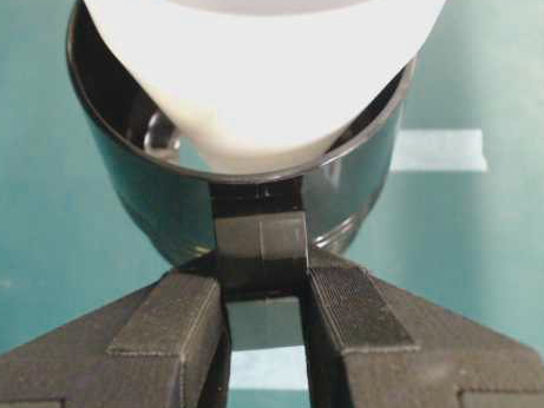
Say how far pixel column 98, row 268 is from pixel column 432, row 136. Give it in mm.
146 millimetres
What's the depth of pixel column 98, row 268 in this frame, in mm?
301 millimetres
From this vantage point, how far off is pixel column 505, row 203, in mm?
298 millimetres
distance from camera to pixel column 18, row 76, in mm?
335 millimetres
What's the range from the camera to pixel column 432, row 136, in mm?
311 millimetres
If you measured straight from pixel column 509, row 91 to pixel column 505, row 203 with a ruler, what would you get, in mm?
51 millimetres
